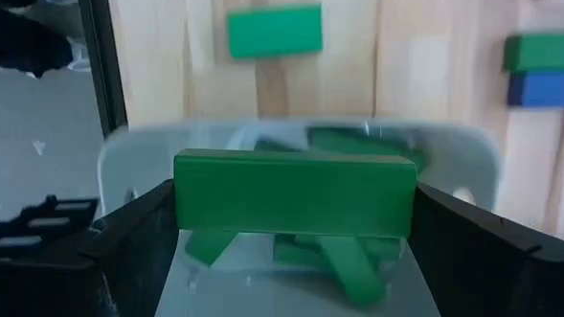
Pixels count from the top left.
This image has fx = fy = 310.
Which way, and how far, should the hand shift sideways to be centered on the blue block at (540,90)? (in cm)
Probably 16.5 centimetres to the right.
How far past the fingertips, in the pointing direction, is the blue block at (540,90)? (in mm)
That'd be 102 millimetres.
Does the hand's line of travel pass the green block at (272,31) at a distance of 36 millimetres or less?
no
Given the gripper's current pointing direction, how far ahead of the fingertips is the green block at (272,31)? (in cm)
Still 11.5 centimetres.
